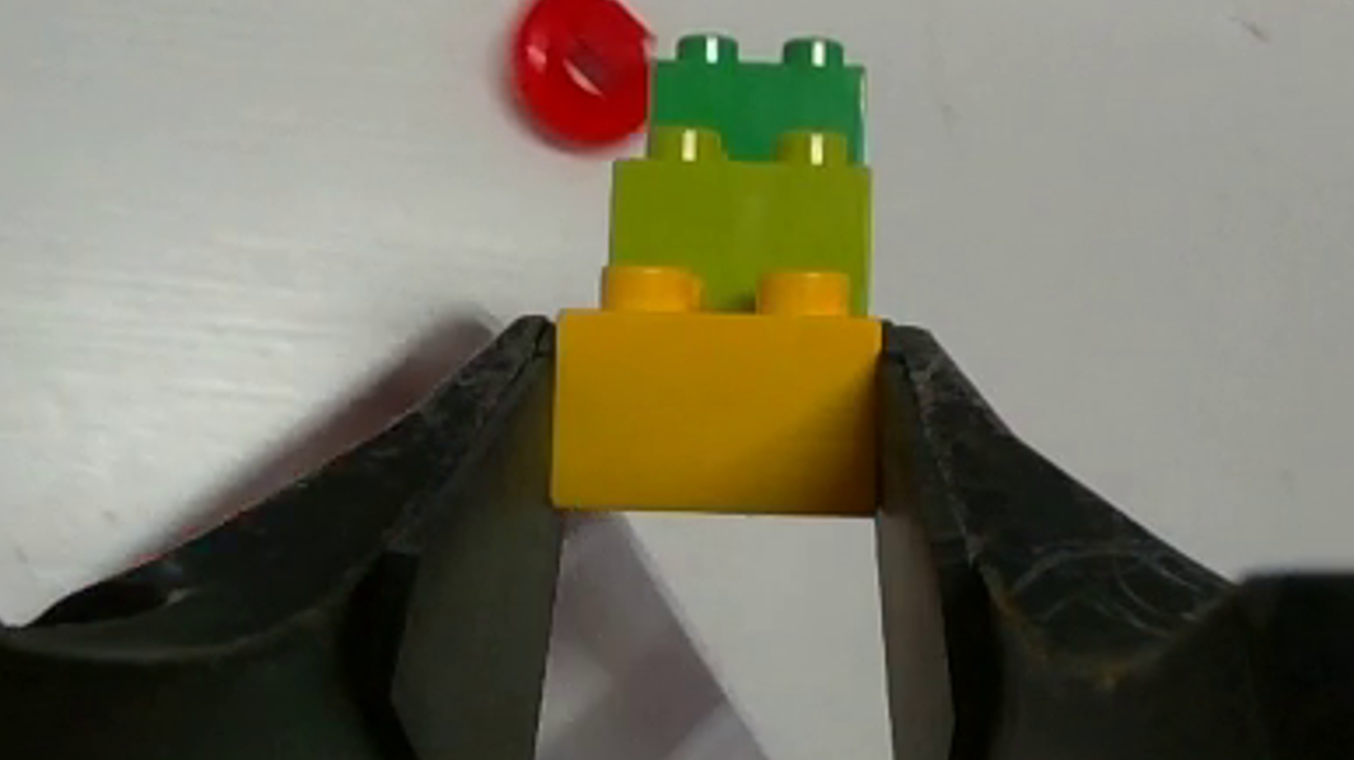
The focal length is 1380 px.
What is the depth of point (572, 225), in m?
0.384
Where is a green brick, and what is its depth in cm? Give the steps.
Location: (722, 92)
Edge pixels: (652, 99), (862, 99)
Size in the image = 862 − 652 = 210 px
Physical size ≈ 2.5 cm
Depth = focal length × physical size ÷ size in the image = 1380 × 2.5 ÷ 210 = 16.4 cm
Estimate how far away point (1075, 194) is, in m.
0.445
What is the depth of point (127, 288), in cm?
34.0
